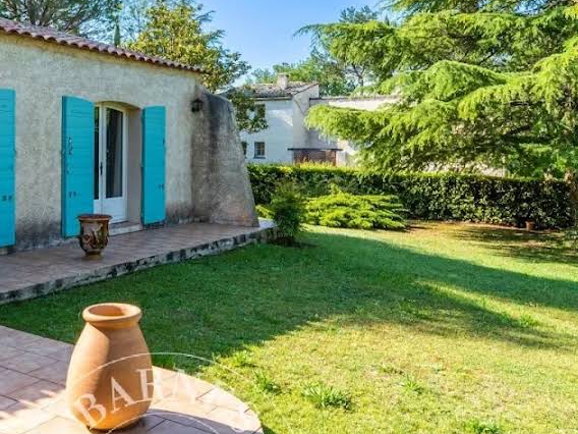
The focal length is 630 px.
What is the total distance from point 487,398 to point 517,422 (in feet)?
1.45

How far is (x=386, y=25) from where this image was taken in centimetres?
1551

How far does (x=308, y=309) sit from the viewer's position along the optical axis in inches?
297

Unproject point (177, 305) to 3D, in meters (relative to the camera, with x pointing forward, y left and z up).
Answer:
(7.02, 1.30, -1.00)

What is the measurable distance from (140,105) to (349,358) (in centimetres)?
711

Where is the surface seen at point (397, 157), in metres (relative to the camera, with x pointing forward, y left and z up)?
(15.35, -2.33, 1.39)

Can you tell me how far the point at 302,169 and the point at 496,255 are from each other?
8.00 metres

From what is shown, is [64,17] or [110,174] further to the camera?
[64,17]

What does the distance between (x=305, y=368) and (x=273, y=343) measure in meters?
0.66

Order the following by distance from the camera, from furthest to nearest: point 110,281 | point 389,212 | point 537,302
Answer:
point 389,212 → point 537,302 → point 110,281

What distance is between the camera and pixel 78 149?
382 inches

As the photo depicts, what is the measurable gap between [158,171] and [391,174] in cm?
912

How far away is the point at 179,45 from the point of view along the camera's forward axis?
1902 cm

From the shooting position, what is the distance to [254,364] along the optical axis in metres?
5.31

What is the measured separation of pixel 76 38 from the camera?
31.6 ft

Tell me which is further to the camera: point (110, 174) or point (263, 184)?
point (263, 184)

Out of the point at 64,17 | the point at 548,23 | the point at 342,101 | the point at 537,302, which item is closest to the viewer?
the point at 537,302

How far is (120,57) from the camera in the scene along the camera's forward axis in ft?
34.3

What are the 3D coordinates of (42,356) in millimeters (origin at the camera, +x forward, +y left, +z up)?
(4644, 1939, -1090)

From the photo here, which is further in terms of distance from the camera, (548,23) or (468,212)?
(468,212)

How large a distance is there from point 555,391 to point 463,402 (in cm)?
97

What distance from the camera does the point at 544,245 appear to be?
1590 centimetres

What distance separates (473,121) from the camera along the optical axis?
14.6 metres
